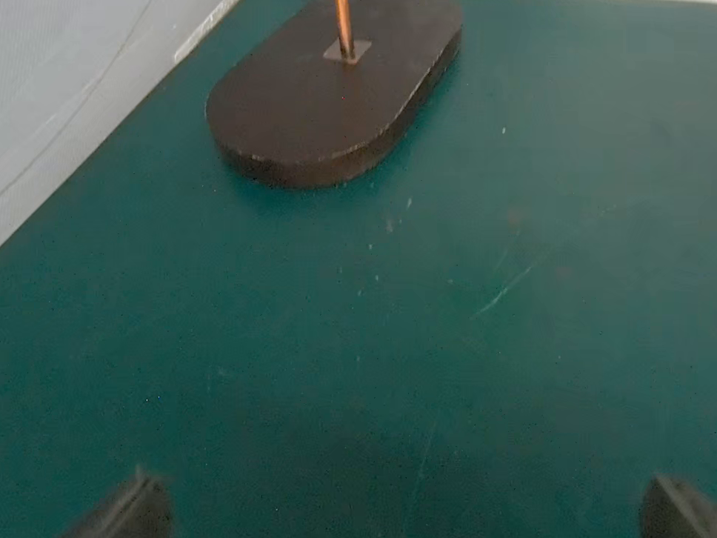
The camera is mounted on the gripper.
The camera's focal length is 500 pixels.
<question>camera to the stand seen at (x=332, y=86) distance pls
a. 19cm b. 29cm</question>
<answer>b</answer>
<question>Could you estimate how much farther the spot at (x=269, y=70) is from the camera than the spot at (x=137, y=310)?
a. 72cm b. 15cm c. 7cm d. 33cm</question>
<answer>c</answer>
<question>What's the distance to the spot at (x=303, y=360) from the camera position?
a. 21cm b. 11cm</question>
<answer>a</answer>
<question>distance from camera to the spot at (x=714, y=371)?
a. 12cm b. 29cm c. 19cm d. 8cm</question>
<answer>c</answer>
